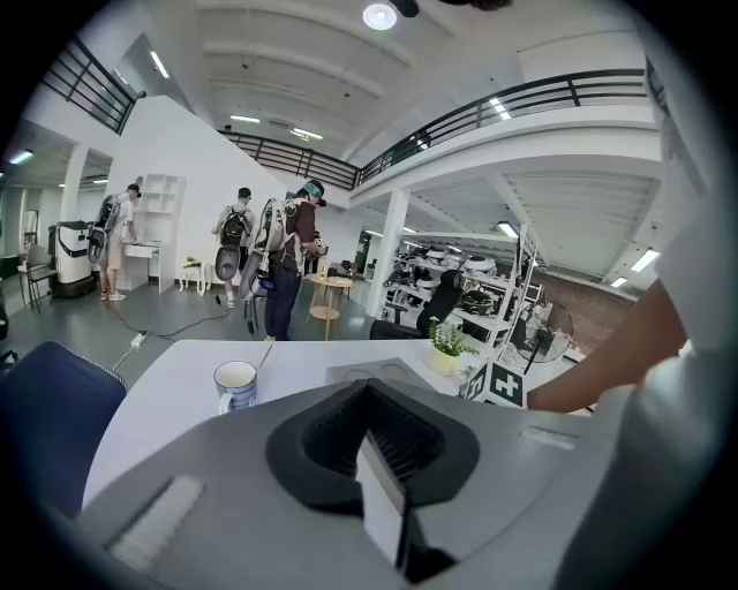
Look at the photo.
- sensor-to-spot at (348, 338) distance: 2.18 m.
- the spot at (286, 378)/the spot at (338, 305) farther from lens: The spot at (338, 305).
- the spot at (286, 378) to the spot at (323, 154) dist: 5.53 m.
